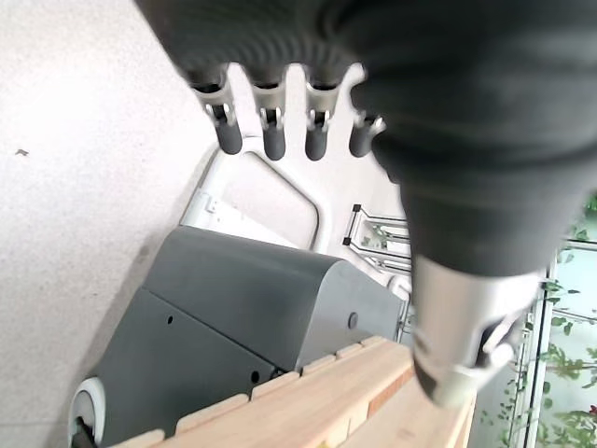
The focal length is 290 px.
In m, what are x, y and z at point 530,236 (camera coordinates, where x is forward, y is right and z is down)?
(0.056, 0.043, -0.001)

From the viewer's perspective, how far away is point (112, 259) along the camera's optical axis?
48.3 cm

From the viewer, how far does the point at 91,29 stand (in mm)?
428

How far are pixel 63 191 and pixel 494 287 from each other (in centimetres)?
54.4

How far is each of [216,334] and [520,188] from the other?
0.339 m

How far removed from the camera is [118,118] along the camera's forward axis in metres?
0.469

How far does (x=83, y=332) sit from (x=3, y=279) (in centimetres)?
13.1

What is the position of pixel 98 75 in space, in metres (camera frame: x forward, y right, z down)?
(0.443, -0.314, -0.252)

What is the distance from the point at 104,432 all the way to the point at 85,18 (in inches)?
22.72

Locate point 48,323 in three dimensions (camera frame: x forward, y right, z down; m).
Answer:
(0.429, -0.378, 0.121)

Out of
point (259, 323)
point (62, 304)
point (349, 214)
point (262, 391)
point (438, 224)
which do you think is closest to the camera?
point (438, 224)

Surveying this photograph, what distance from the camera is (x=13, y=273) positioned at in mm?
396

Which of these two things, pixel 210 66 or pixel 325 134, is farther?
pixel 325 134

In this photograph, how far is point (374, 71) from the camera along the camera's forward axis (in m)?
0.058

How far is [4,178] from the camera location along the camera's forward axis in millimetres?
380

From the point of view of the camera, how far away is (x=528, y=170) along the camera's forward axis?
4.9cm

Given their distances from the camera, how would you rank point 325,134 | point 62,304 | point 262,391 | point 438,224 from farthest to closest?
point 62,304, point 262,391, point 325,134, point 438,224

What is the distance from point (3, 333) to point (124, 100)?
1.248ft

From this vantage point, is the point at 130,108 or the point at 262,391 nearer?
the point at 262,391

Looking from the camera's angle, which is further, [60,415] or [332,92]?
[60,415]

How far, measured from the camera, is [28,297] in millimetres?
410

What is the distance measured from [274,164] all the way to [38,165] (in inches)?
17.04

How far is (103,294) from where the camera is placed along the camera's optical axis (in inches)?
18.84
